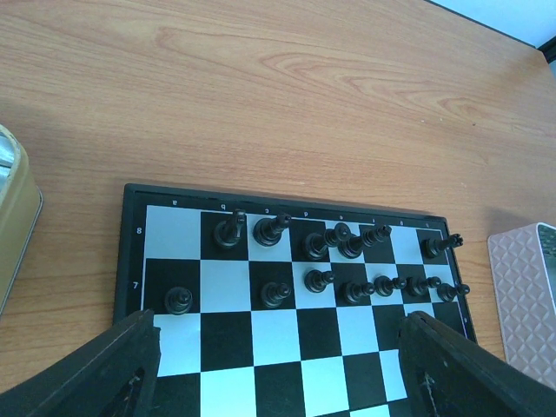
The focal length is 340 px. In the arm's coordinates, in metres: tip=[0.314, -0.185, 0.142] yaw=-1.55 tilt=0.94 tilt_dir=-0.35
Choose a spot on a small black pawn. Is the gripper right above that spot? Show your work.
Small black pawn: at (178, 299)
Where the gripper would land: (190, 348)
Error right in the image ≈ -0.013 m
Error up in the image ≈ 0.023 m
Image right, in the arm's axes = (cos(yaw), sin(yaw)) = (cos(-1.55), sin(-1.55)) = (0.021, -1.000)
Image up, in the arm's axes = (-sin(yaw), cos(yaw)) = (1.000, 0.021)
Move = error right · image right + error up · image up = -0.013 · (0.021, -1.000) + 0.023 · (1.000, 0.021) = (0.023, 0.013) m
New position = tip + move = (0.314, -0.185) + (0.023, 0.013) = (0.337, -0.172) m
Length of the move = √(0.023² + 0.013²) = 0.026 m
Lined up (within 0.02 m)? 0.026 ≥ 0.02, so no
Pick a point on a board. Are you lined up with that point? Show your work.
Board: at (317, 355)
Where the gripper would land: (190, 348)
Error right in the image ≈ 0.082 m
Error up in the image ≈ -0.004 m
Image right, in the arm's axes = (cos(yaw), sin(yaw)) = (cos(-1.55), sin(-1.55)) = (0.021, -1.000)
Image up, in the arm's axes = (-sin(yaw), cos(yaw)) = (1.000, 0.021)
Move = error right · image right + error up · image up = 0.082 · (0.021, -1.000) + (-0.004) · (1.000, 0.021) = (-0.002, -0.082) m
New position = tip + move = (0.314, -0.185) + (-0.002, -0.082) = (0.312, -0.267) m
Length of the move = √((-0.002)² + (-0.082)²) = 0.082 m
Lined up (within 0.02 m)? 0.082 ≥ 0.02, so no
